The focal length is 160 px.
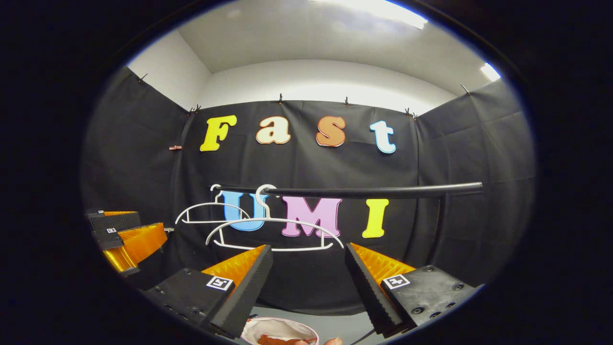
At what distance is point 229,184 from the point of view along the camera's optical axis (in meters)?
0.88

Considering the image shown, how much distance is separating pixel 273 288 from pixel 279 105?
4.895 ft

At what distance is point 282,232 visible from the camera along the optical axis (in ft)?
2.72

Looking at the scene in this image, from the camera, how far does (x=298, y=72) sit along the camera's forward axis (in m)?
1.47

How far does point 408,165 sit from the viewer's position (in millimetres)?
943

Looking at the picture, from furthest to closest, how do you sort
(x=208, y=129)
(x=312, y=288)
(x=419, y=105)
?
(x=419, y=105) → (x=208, y=129) → (x=312, y=288)

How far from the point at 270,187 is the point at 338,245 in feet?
2.30

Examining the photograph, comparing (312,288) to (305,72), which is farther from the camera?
(305,72)

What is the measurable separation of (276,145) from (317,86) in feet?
3.36

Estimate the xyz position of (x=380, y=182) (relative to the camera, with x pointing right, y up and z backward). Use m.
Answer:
(0.464, -0.043, -0.910)

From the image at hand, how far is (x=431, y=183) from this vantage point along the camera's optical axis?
31.84 inches

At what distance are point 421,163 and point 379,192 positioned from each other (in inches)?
41.61

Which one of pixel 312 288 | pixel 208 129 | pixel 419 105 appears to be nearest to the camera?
pixel 312 288

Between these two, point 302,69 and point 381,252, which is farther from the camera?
point 302,69

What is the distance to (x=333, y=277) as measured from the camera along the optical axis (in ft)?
2.59

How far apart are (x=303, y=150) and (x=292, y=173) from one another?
0.578 ft

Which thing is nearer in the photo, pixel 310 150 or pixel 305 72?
pixel 310 150

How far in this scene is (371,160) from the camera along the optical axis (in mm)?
937

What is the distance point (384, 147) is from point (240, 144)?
0.99 metres

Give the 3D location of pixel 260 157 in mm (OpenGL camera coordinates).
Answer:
(-297, 132, -923)

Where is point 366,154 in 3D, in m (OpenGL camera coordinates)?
(0.381, 0.166, -0.946)

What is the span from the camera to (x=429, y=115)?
34.16 inches

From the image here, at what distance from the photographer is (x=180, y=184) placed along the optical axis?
0.88 m
